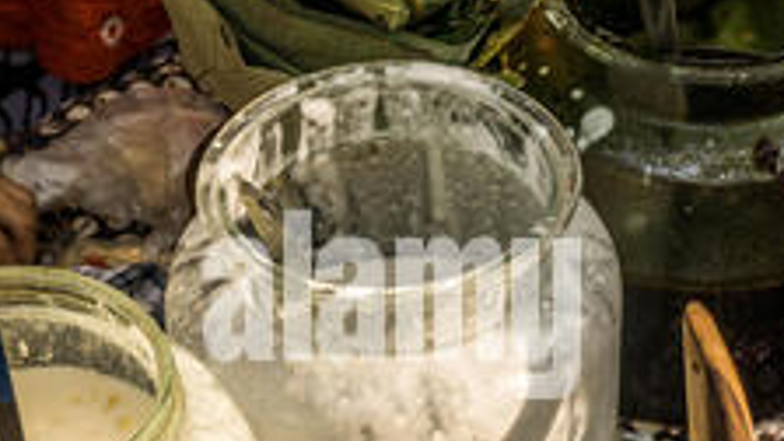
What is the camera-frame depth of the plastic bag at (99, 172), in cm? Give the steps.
Edge pixels: (0, 164), (194, 164)
True size across the view: about 12.3 cm
Size in pixels = 194 - 0 = 194 px
Focal length: about 1620 px
Distance from the camera = focal length * true size / size in pixels = 1620 * 12.3 / 194 = 102.7 cm
